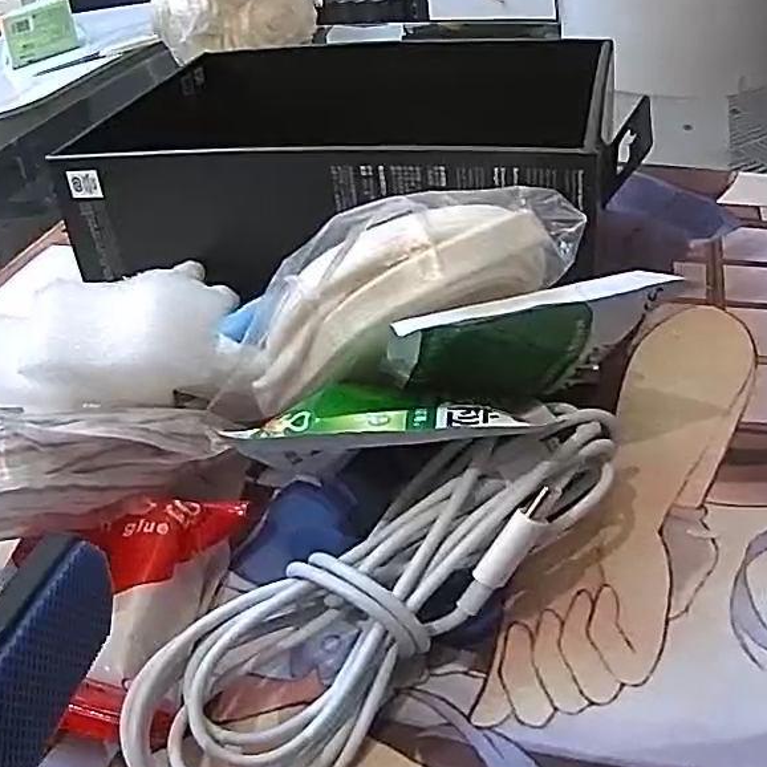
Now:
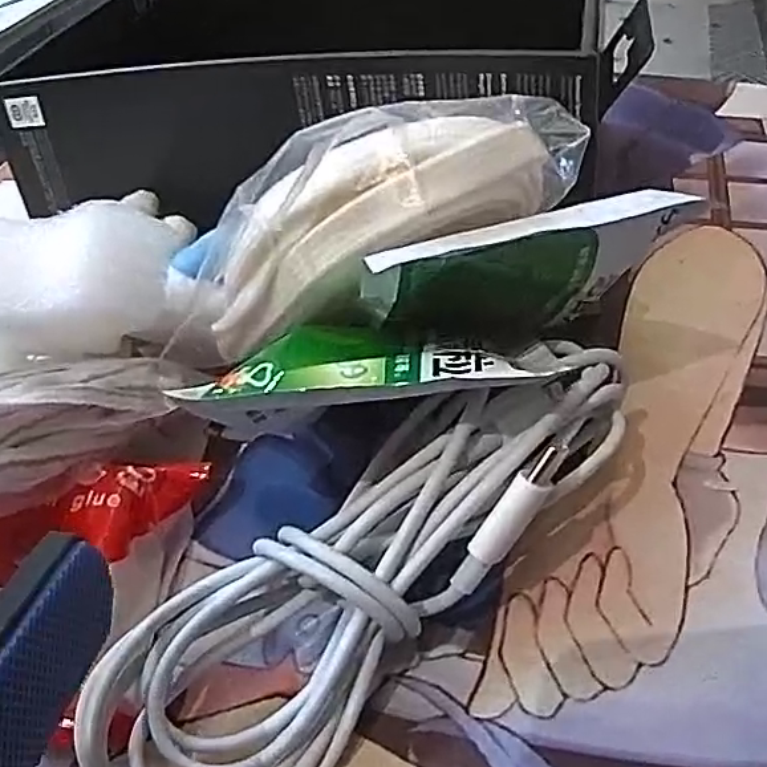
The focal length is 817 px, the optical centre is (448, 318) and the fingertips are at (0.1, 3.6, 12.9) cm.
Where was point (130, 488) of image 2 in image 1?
[177, 520]
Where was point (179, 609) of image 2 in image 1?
[216, 623]
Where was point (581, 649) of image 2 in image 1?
[571, 670]
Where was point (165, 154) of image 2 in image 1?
[218, 230]
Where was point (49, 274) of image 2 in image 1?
[116, 331]
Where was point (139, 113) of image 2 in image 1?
[193, 191]
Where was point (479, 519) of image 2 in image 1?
[482, 550]
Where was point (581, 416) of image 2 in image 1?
[575, 465]
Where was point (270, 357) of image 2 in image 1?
[306, 407]
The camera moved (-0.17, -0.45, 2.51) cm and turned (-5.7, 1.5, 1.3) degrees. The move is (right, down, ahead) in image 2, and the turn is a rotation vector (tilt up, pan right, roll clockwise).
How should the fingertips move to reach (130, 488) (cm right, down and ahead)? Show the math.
In image 1: (177, 520)
Lens distortion: noticeable, but triangulation still works here
With the camera's turn undone = (177, 520) rotated by (5.7, -1.5, -1.3) degrees = (162, 443)
Disparity in y = 443 - 488 = -45 px
Pixels from centre = 443 - 318 = 125 px
Depth = (focal length * move down - pixels from centre * move ahead) / disparity = (817 * (-0.45) - 125 * 2.51) / (-45) = (-367.65 - 313.75) / (-45) = -681.4 / (-45) = 15.1 cm
Right of the camera ~ -6.4 cm
Down from the camera ~ 3.4 cm
Offset = (right, down, depth) - fingertips = (-6.4, 3.4, 15.1) - (0.1, 3.6, 12.9) = (-6.5, -0.2, 2.2) cm
Between the fingers? no
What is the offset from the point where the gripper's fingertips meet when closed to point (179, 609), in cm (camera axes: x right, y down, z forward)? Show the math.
In image 1: (216, 623)
Lens distortion: noticeable, but triangulation still works here
With the camera's turn undone = (216, 623) rotated by (5.7, -1.5, -1.3) degrees = (206, 541)
Disparity in y = 541 - 609 = -68 px
Pixels from centre = 541 - 318 = 223 px
Depth = (focal length * move down - pixels from centre * move ahead) / disparity = (817 * (-0.45) - 223 * 2.51) / (-68) = (-367.65 - 559.73) / (-68) = -927.38 / (-68) = 13.6 cm
Right of the camera ~ -4.9 cm
Down from the camera ~ 5.3 cm
Offset = (right, down, depth) - fingertips = (-4.9, 5.3, 13.6) - (0.1, 3.6, 12.9) = (-5.0, 1.7, 0.7) cm
Between the fingers? maybe
